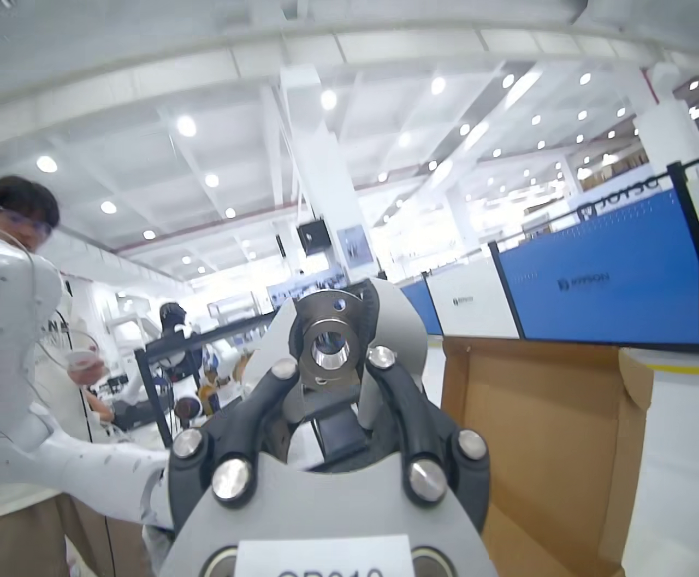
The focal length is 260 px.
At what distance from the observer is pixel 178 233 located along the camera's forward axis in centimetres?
474.7

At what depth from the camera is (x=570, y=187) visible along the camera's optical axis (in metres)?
5.632

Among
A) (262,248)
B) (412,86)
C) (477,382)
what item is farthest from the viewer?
(262,248)

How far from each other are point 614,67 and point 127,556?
7.110 metres

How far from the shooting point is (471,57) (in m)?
2.767

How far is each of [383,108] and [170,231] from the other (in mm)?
4220

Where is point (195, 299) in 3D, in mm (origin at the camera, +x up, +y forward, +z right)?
(-298, 5914, -3460)

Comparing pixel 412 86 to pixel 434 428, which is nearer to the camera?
pixel 434 428

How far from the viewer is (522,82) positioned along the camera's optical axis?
3621 millimetres

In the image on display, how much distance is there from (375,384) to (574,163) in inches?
320.84

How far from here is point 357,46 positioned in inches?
96.97

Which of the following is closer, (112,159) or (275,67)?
(275,67)

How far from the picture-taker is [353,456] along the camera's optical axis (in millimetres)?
920

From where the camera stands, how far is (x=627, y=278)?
1.370 m

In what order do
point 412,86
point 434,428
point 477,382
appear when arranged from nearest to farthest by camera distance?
point 434,428
point 477,382
point 412,86

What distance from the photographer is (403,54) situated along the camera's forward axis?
8.405 ft

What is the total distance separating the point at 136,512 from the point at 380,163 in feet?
17.483

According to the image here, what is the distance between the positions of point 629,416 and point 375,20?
12.108ft

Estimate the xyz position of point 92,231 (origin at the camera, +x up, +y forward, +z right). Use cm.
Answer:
(88.2, 389.8, -403.0)

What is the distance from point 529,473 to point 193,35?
139.99 inches

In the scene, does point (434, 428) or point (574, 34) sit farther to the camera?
point (574, 34)

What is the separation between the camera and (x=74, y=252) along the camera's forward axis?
3.608 m

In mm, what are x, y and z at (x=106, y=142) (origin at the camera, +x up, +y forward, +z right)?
(1581, 2644, -2633)
